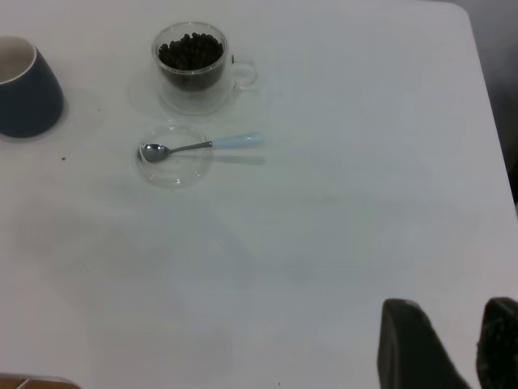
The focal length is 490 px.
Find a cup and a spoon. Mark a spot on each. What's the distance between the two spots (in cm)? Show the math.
Cup: pixel (193, 92), depth ≈ 60.2 cm
Spoon: pixel (155, 153), depth ≈ 57.9 cm
Offset in the image plane ≈ 8.7 cm
Depth offset = 60.2 − 57.9 = 2.3 cm
Distance = √(offset in the image plane² + depth offset²) = √(8.7² + 2.3²) = 9.0 cm
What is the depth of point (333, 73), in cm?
65.6
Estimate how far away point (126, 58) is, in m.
0.665
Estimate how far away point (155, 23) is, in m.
0.703
